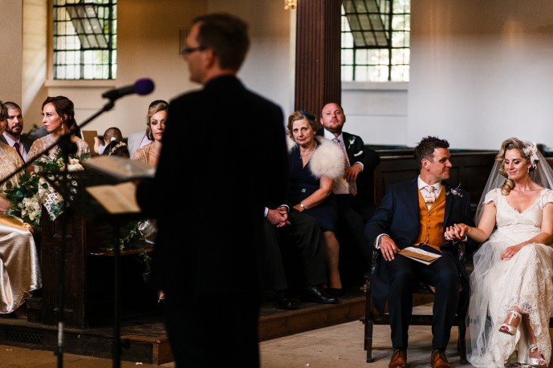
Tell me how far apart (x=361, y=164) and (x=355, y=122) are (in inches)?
264

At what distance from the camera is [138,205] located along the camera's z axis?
131 inches

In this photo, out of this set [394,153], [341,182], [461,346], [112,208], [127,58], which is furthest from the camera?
[127,58]

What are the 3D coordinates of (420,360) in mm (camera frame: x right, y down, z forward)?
(885, 1082, 6305)

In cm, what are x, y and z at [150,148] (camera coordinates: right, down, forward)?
(-86, -24, 702)

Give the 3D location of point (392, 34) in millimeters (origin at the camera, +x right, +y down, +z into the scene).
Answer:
(1657, -2140, 14766)

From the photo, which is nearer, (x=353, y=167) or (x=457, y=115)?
(x=353, y=167)

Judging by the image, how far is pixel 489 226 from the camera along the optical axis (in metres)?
6.51

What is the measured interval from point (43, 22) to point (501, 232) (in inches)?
520

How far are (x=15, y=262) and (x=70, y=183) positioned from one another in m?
1.91

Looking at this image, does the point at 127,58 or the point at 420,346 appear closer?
the point at 420,346

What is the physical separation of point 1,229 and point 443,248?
9.26 ft

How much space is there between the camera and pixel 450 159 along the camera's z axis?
392 inches

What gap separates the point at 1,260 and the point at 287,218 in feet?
6.49

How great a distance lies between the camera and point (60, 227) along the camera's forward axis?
252 inches

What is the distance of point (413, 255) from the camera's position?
614cm

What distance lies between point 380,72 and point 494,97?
1951 mm

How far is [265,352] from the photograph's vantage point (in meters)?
6.50

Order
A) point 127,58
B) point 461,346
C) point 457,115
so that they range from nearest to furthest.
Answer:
1. point 461,346
2. point 457,115
3. point 127,58

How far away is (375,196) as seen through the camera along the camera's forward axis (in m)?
8.36

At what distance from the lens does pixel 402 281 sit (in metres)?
5.99

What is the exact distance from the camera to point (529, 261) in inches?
237

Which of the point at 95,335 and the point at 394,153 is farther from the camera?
the point at 394,153
